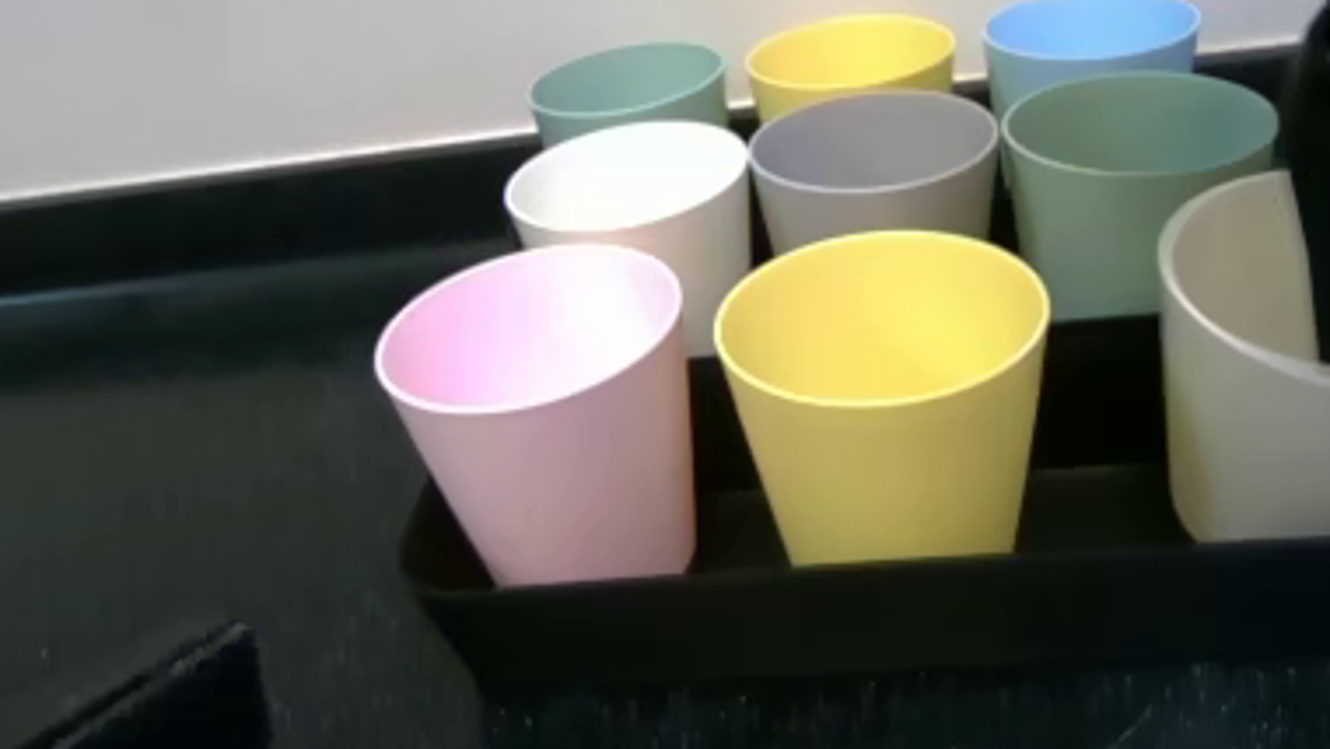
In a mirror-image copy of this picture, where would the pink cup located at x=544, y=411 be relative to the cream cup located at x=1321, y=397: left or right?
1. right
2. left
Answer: 1
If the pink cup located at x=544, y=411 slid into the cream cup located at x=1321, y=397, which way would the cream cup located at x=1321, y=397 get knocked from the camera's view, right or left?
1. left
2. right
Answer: 2
